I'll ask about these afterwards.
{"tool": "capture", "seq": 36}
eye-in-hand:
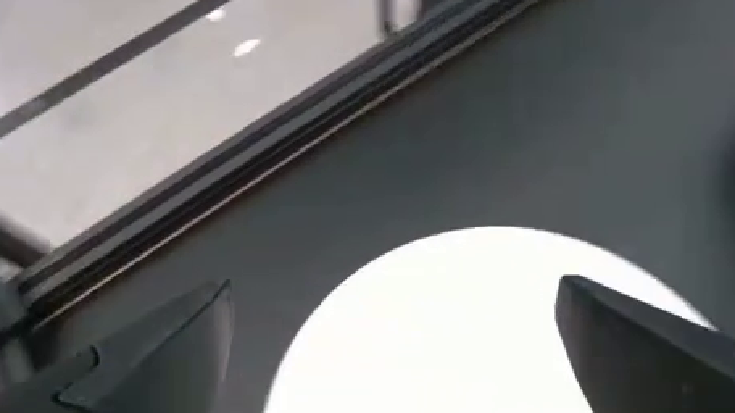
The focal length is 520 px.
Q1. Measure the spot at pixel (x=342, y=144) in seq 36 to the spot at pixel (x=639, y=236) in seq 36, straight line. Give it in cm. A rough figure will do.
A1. approximately 16 cm

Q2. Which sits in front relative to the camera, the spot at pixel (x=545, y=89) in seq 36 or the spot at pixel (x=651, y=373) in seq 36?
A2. the spot at pixel (x=651, y=373) in seq 36

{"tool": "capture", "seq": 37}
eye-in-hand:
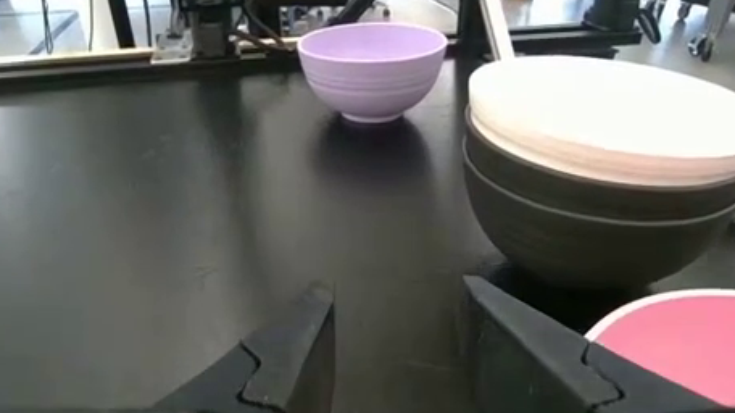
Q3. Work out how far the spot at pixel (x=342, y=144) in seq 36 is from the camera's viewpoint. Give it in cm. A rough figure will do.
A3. approximately 29 cm

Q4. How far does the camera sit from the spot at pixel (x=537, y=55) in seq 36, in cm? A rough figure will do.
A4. approximately 31 cm

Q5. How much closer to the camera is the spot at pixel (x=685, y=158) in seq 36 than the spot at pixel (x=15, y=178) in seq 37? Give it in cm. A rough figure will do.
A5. 16 cm

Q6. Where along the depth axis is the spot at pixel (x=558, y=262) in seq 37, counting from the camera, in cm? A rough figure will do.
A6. approximately 27 cm

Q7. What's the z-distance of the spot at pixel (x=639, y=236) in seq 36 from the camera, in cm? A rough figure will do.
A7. approximately 26 cm

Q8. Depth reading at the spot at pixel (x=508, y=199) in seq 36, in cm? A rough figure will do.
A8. approximately 27 cm

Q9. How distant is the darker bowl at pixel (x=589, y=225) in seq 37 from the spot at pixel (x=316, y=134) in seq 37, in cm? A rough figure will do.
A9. approximately 32 cm

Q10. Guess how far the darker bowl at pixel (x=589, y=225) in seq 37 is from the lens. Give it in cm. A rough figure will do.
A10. approximately 25 cm

